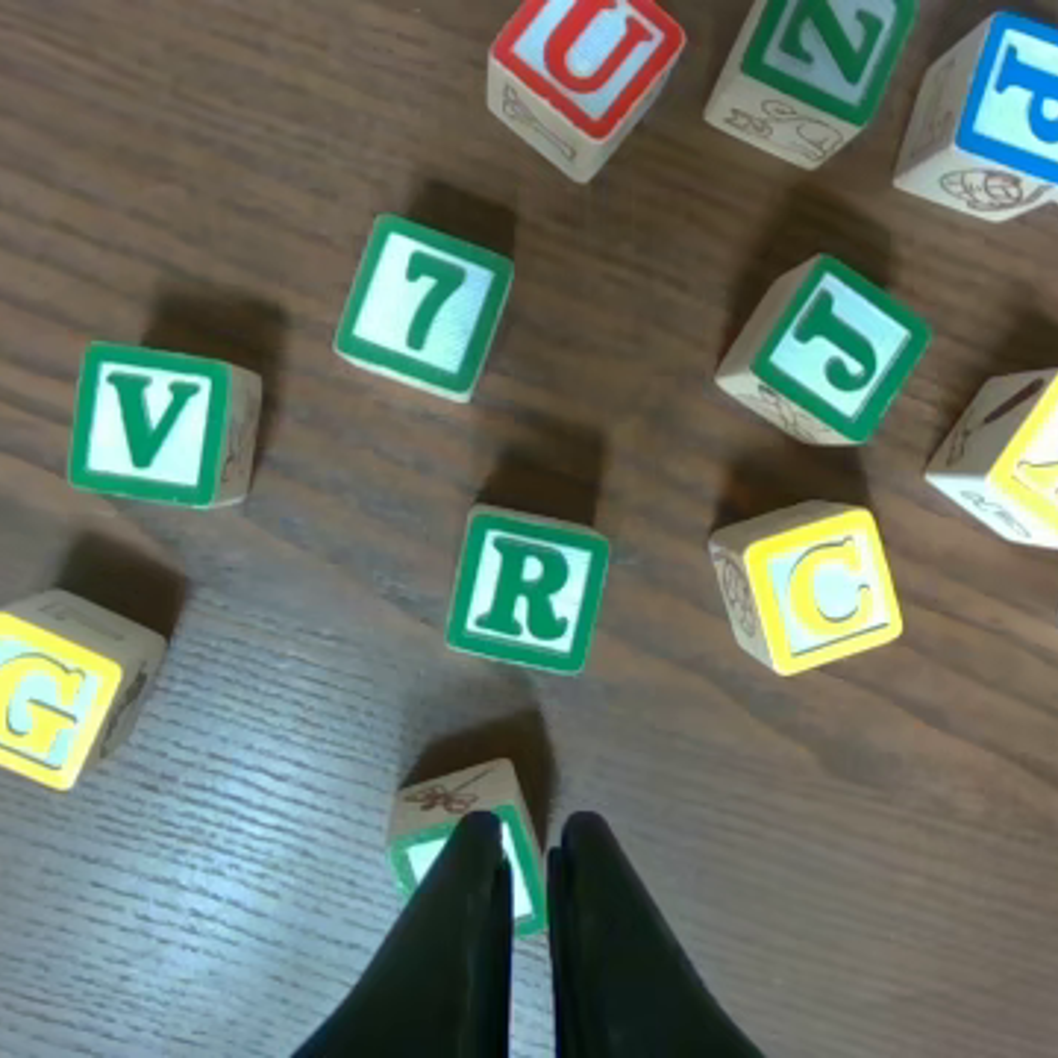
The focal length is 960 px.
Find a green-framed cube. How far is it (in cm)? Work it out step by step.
Position in the image: (433, 283)
Edge pixels: (398, 381), (450, 237)
Size in the image = √((450 − 398)² + (381 − 237)²) = 153 px
Actual size ≈ 3.1 cm
Distance from the camera = focal length × actual size / size in the image = 960 × 3.1 / 153 = 19.5 cm
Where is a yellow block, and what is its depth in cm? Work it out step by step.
Position in the image: (818, 562)
Edge pixels: (803, 523), (841, 656)
Size in the image = √((841 − 803)² + (656 − 523)²) = 138 px
Actual size ≈ 3.0 cm
Distance from the camera = focal length × actual size / size in the image = 960 × 3.0 / 138 = 20.9 cm
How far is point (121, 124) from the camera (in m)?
0.216
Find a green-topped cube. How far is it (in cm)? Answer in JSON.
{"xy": [830, 342], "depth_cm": 19.9}
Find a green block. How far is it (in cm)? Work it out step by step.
Position in the image: (166, 424)
Edge pixels: (153, 502), (176, 353)
Size in the image = √((176 − 153)² + (502 − 353)²) = 151 px
Actual size ≈ 3.0 cm
Distance from the camera = focal length × actual size / size in the image = 960 × 3.0 / 151 = 19.1 cm
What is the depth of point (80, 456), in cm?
19.2
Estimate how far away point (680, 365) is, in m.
0.228
